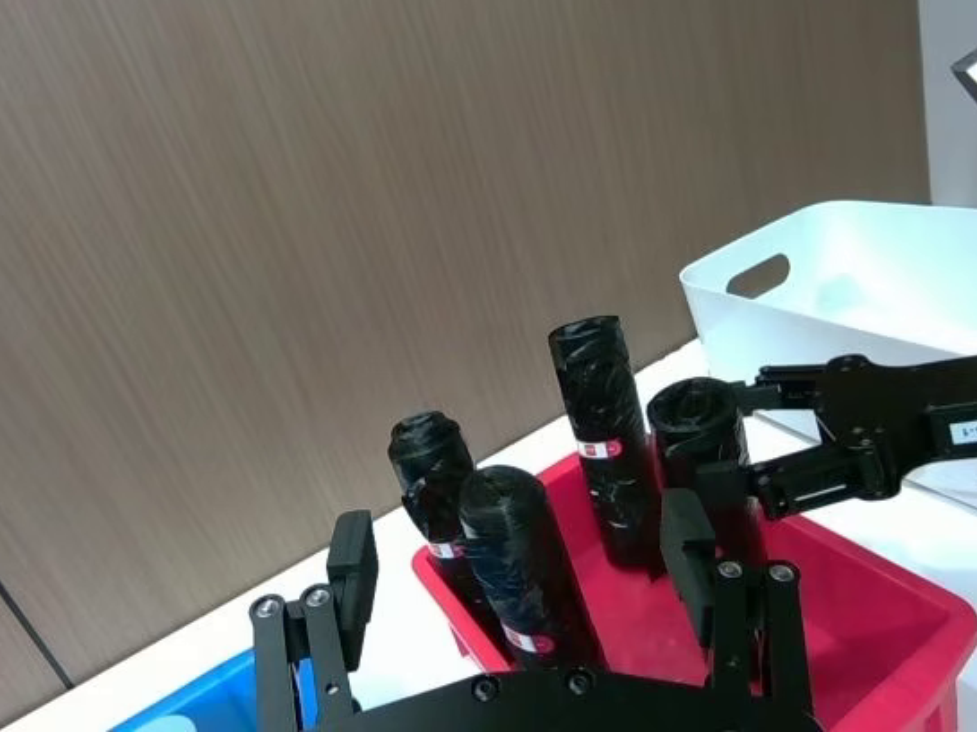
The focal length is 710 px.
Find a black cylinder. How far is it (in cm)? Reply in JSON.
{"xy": [515, 548], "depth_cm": 29.5}
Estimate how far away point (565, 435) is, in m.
0.644
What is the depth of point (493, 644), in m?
0.355
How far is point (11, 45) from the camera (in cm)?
43.2
